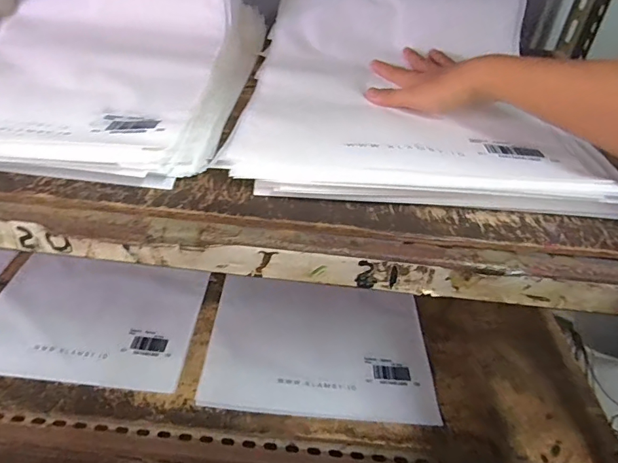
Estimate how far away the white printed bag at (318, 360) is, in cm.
62.2
